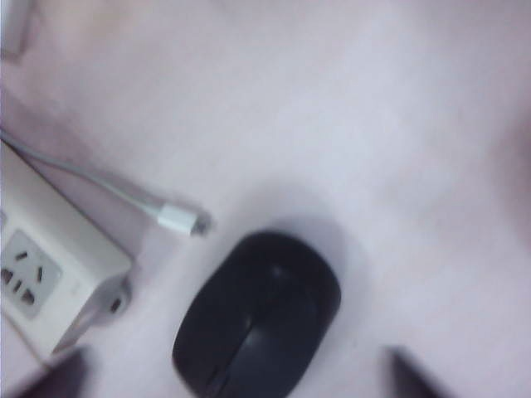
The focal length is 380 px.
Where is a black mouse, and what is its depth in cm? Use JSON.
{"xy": [258, 319], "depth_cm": 16.3}
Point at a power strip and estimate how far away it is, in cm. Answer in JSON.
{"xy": [41, 283], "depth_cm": 19.1}
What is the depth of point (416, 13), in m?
0.174
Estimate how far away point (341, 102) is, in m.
0.184
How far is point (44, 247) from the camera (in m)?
0.189
